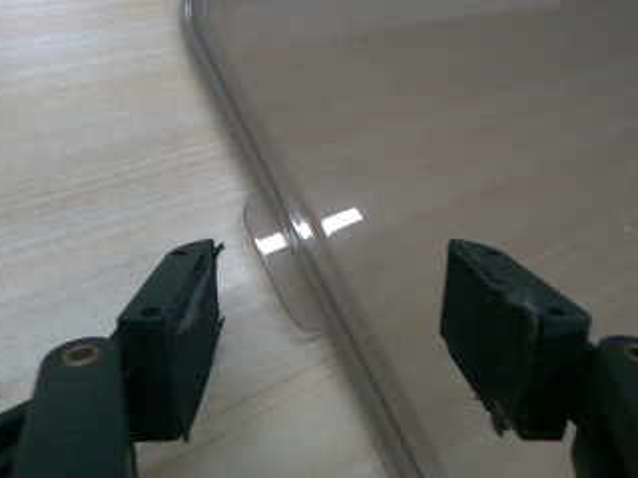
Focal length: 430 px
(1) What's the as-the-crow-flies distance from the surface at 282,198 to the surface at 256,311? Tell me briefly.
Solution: About 46mm apart.
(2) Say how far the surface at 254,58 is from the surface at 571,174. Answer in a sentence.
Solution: It comes to 165mm.
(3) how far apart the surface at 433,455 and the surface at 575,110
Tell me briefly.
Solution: Approximately 198mm.
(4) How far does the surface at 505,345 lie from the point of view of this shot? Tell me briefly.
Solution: 78mm or so.
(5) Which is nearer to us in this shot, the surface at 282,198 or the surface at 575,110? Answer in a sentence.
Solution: I'd say the surface at 282,198.
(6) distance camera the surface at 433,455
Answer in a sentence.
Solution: It's roughly 150mm from the lens.
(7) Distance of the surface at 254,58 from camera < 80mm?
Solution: no
